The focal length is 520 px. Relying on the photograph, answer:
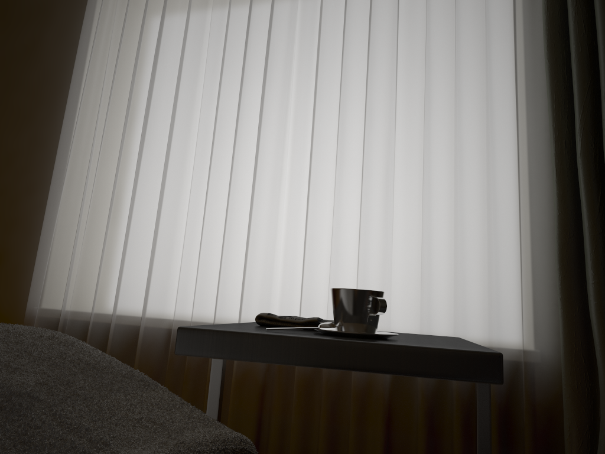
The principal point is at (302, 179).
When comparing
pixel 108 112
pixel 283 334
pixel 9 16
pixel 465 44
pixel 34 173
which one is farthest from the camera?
pixel 9 16

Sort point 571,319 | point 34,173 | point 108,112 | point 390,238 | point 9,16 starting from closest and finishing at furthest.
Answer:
1. point 571,319
2. point 390,238
3. point 108,112
4. point 34,173
5. point 9,16

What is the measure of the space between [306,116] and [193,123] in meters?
0.53

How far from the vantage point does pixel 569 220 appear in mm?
1603

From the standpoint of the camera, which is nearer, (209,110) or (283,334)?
(283,334)

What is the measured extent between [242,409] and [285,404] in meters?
0.16

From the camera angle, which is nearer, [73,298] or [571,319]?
[571,319]

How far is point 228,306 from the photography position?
6.61ft

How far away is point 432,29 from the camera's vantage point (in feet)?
6.65

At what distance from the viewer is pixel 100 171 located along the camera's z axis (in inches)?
92.4

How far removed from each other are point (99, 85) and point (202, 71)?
553mm

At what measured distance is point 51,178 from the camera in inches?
96.9

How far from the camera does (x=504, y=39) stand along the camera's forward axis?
1946mm

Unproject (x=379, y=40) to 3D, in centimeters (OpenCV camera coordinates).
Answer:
(31, -56, 209)

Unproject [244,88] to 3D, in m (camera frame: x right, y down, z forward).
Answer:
(-0.25, -0.39, 2.21)

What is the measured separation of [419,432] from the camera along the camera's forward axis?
66.0 inches

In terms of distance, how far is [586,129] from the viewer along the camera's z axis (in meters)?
1.57

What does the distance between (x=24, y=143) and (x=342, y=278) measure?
1.84 meters

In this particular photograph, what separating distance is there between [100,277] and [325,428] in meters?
1.11

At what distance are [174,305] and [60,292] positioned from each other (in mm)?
577

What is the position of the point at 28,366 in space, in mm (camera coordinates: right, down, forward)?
(-287, 195, 546)

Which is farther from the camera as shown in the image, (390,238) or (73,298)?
(73,298)

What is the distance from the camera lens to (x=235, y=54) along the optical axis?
90.7 inches
